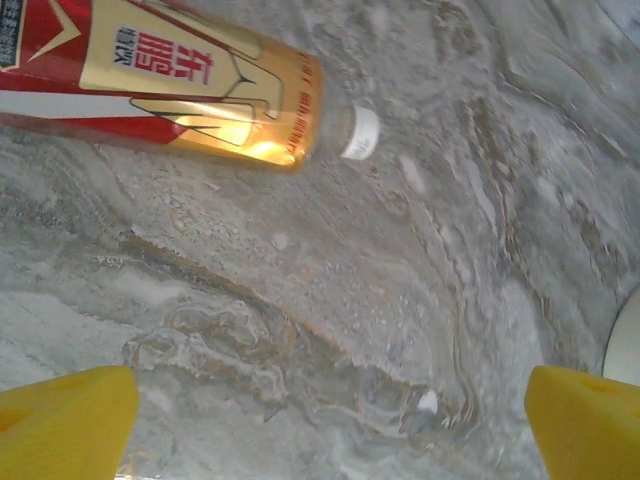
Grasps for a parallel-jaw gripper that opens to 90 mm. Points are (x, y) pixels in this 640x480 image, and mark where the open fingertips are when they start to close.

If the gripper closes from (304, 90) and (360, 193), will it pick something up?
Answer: Yes

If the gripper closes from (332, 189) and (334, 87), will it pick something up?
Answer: Yes

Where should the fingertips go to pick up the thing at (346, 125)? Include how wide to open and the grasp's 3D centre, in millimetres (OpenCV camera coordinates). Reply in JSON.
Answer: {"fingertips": [[343, 97], [347, 181]], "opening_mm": 53, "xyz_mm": [13, -63, 246]}

